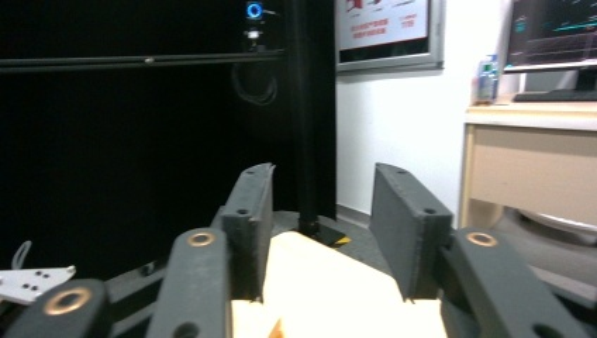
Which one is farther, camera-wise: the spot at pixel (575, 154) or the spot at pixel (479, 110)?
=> The spot at pixel (479, 110)
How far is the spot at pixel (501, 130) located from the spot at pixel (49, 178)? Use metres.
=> 1.638m
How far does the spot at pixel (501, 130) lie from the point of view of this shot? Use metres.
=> 1.207m
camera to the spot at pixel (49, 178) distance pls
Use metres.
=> 0.982m
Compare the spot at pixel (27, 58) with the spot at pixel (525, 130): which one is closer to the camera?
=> The spot at pixel (27, 58)
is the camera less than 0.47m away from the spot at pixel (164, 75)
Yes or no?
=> No
